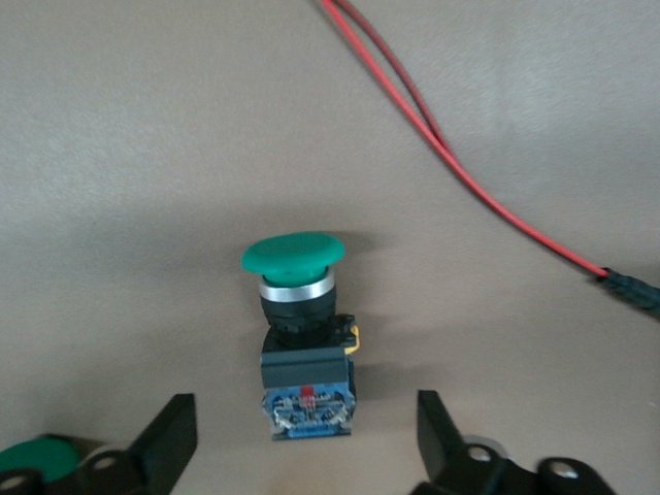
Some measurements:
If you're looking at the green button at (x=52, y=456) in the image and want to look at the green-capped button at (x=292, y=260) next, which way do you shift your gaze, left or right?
Right
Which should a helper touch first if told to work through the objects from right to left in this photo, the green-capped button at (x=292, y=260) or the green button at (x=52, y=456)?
The green-capped button
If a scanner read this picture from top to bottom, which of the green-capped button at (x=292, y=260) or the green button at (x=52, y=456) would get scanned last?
The green button
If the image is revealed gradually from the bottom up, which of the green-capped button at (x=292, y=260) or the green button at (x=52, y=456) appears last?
The green-capped button
